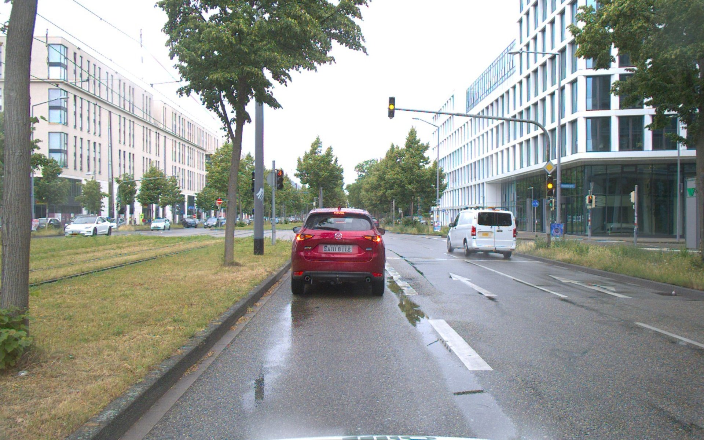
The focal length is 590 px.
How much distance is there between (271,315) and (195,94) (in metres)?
7.12

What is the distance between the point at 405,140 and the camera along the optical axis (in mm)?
70564

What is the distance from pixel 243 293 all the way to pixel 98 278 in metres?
4.85

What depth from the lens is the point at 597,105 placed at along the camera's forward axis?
51274mm

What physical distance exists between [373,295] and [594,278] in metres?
7.56

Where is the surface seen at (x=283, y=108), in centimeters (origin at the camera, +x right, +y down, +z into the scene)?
(-213, -297, 1706)

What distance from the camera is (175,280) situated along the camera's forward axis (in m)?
12.6

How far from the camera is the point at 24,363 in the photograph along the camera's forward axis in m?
5.08

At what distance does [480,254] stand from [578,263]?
387 cm

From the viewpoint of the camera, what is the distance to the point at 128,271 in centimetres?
1471

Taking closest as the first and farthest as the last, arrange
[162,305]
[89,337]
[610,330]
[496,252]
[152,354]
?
[152,354], [89,337], [610,330], [162,305], [496,252]

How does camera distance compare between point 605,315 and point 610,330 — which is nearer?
point 610,330

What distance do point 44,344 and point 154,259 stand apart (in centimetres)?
1384

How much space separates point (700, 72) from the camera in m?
15.7

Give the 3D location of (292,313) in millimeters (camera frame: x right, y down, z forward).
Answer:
(-1035, 1463, 9387)

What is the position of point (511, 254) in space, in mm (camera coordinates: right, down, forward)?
(6053, 1435, 23262)

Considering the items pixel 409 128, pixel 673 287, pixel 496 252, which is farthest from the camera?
pixel 409 128

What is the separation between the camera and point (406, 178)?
226ft

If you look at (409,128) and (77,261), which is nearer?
(77,261)

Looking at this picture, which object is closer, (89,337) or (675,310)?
(89,337)

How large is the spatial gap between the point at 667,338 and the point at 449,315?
3.06 meters

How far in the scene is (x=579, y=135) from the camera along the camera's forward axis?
2018 inches

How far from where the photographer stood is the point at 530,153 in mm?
64411
